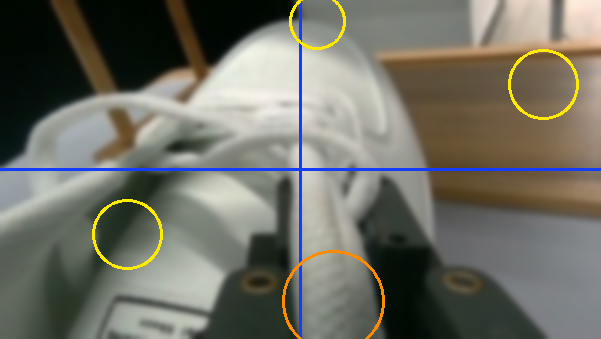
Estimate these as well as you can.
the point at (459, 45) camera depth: 186.7 centimetres.
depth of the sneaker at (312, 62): 18.1 centimetres.
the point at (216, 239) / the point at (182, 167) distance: 2.7 centimetres.
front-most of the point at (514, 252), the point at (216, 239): The point at (216, 239).
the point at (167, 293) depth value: 10.7 centimetres.
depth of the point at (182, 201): 13.3 centimetres.
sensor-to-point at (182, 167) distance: 13.5 centimetres.
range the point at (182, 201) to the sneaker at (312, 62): 8.0 centimetres.
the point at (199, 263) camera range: 11.5 centimetres.
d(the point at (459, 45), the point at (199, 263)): 194.1 centimetres.
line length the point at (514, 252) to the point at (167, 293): 20.3 centimetres.
